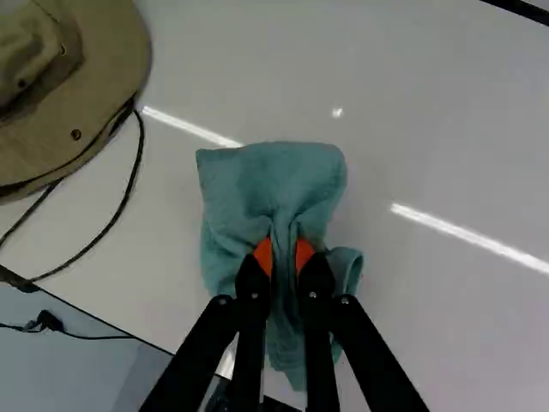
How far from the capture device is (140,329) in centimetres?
19.7

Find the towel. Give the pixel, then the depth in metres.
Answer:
(273, 185), 0.171 metres

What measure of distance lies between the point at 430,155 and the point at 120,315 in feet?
1.224

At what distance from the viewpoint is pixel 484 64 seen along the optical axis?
263mm

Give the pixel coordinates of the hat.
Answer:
(103, 60)

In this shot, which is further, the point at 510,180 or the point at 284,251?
the point at 510,180

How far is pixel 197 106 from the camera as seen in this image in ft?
0.827

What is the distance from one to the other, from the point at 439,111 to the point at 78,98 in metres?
0.434

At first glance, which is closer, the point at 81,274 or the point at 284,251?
the point at 284,251

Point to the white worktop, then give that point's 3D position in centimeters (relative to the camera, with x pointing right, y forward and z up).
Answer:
(445,130), at (19.6, 24.1, 10.0)

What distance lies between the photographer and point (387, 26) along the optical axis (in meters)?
0.278

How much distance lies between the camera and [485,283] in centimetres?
20.2

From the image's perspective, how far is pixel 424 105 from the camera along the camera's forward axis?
0.818ft

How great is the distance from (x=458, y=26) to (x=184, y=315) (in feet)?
1.684

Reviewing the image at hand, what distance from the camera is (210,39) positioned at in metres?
0.276

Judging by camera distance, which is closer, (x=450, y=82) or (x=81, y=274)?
(x=81, y=274)

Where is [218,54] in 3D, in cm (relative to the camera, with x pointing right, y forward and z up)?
(-8.4, 27.0, 21.2)

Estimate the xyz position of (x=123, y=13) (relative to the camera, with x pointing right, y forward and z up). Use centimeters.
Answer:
(-20.8, 25.5, 26.2)

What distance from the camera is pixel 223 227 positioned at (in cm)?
16.9

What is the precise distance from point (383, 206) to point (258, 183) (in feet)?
0.456
